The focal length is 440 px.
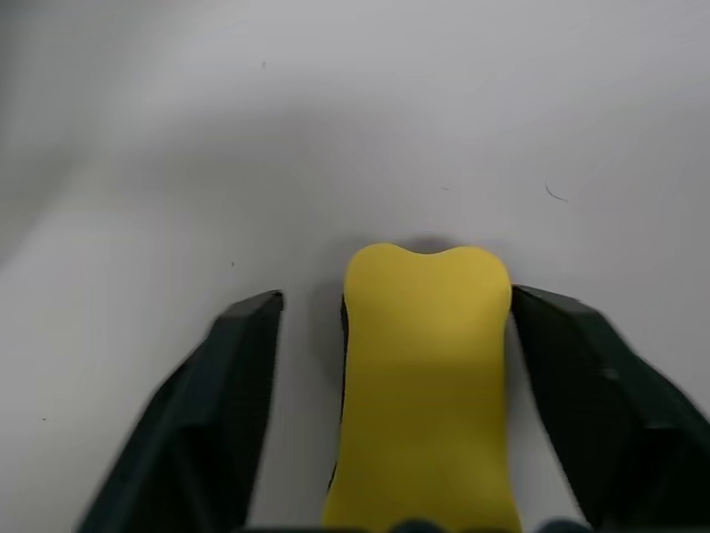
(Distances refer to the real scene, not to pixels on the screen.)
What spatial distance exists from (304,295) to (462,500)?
2.28 inches

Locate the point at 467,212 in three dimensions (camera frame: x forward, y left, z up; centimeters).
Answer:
(11.3, -3.1, 1.4)

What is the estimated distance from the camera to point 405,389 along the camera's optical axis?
0.087m

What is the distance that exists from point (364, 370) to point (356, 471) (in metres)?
0.019

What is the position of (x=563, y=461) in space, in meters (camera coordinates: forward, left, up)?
(0.078, -0.038, -0.035)

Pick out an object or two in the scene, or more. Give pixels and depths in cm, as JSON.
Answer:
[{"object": "eraser", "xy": [425, 376], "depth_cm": 8.7}]

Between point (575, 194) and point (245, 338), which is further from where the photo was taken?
point (575, 194)

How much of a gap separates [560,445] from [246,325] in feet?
0.200

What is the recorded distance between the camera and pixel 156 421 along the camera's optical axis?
6.4 cm

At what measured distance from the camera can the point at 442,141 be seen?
0.116 m

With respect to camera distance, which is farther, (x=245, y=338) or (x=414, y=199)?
(x=414, y=199)

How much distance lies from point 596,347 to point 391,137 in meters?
0.073

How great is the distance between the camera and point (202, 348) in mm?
73

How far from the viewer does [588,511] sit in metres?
0.072

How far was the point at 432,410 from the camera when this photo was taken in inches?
3.37

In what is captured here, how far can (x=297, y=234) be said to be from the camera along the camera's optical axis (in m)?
0.115

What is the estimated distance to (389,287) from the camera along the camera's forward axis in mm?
93

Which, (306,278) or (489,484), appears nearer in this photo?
(489,484)
